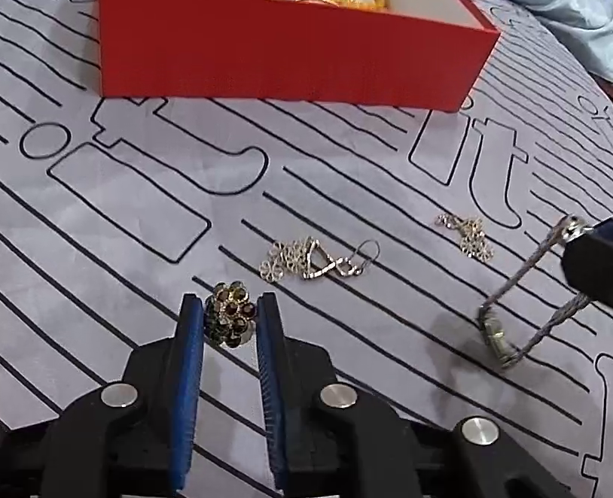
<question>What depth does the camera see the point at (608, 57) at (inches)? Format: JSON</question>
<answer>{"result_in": 21.2}</answer>
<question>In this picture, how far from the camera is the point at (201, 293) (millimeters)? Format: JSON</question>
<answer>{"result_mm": 181}</answer>
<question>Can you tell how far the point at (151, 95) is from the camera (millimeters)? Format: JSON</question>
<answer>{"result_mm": 226}</answer>
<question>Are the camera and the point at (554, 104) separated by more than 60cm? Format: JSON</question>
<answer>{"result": false}</answer>
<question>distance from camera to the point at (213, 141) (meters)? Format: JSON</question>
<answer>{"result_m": 0.224}</answer>
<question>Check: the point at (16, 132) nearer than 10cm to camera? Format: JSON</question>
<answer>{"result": false}</answer>
